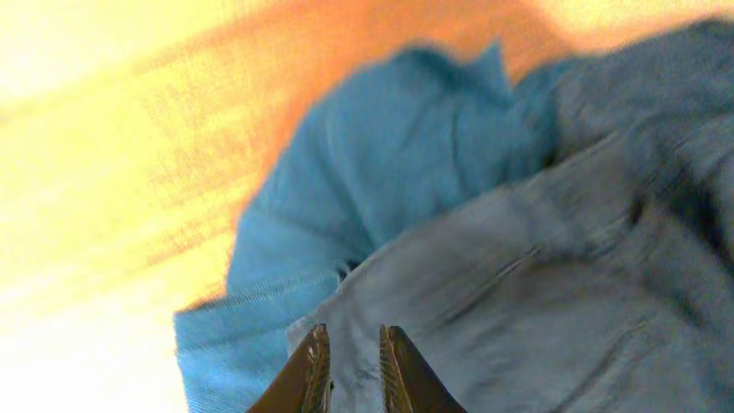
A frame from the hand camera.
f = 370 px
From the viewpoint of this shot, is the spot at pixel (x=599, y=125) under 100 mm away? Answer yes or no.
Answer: No
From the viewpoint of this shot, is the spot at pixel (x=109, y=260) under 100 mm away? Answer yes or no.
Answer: No
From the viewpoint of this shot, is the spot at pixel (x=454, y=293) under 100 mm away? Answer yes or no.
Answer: No
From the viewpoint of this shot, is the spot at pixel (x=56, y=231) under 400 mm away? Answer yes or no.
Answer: Yes
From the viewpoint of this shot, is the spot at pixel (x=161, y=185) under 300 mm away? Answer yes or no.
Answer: Yes
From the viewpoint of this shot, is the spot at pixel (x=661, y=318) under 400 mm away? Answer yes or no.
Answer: Yes
